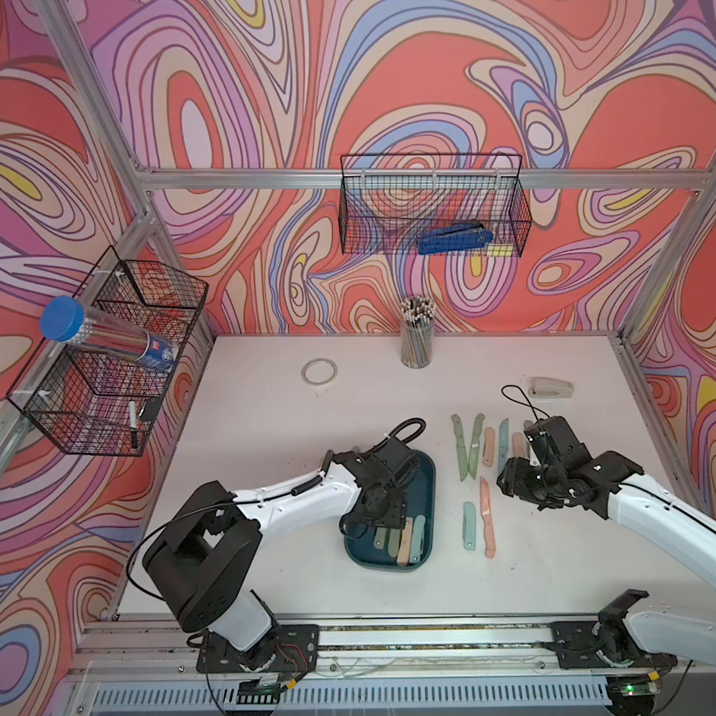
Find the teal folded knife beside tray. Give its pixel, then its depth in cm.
(469, 508), 91.0 cm
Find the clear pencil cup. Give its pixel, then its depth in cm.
(417, 335), 106.6 cm
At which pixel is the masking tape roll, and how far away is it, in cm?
(318, 372), 114.4 cm
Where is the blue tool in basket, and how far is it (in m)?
(448, 240), 0.839 m
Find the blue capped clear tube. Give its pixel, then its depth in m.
(64, 318), 0.638 m
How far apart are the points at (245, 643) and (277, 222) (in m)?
0.836
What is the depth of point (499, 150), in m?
0.907
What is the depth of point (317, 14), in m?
0.735
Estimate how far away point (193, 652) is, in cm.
75.1
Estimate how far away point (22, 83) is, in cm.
66.0
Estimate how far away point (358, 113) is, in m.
0.847
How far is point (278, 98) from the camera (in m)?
0.823
